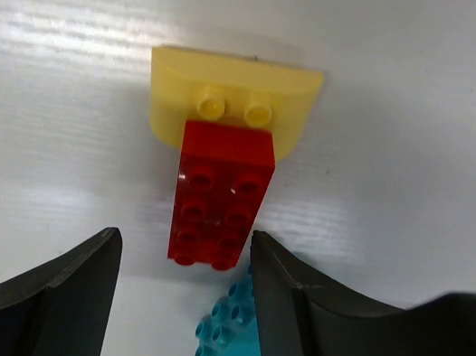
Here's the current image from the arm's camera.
Judging by the image, how wide do you think the red lego seen at (226, 163) is? Tell me briefly.
Answer:
The breadth of the red lego seen at (226, 163) is about 31 millimetres.
What's the depth to the red lego seen at (226, 163)? Tell me briefly.
Answer:
The z-distance from the camera to the red lego seen at (226, 163) is 118 millimetres.
